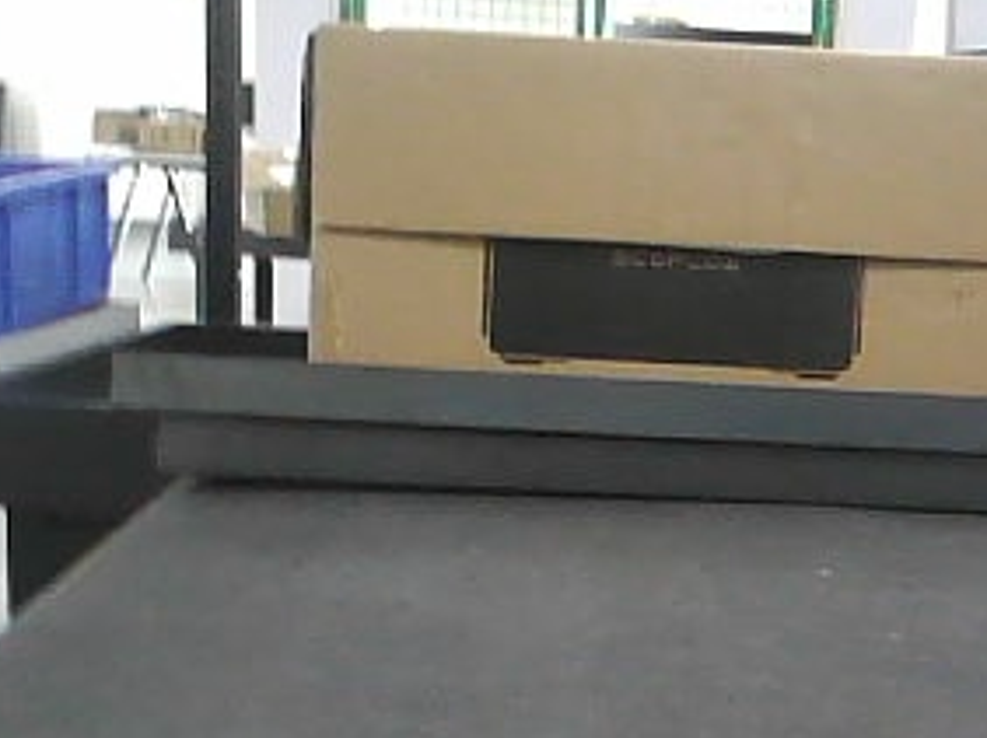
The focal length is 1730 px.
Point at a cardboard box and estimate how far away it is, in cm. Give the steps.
Position in the image: (537, 204)
Edge pixels: (661, 375), (678, 43)
Span in pixels = sqrt((678 - 661)^2 + (375 - 43)^2) = 332 px
Real span: about 21.1 cm
Depth = focal length * real span / span in pixels = 1730 * 21.1 / 332 = 109.9 cm
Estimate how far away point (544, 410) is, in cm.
110.1
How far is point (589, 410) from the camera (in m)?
1.101
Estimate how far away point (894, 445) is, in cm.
110.7
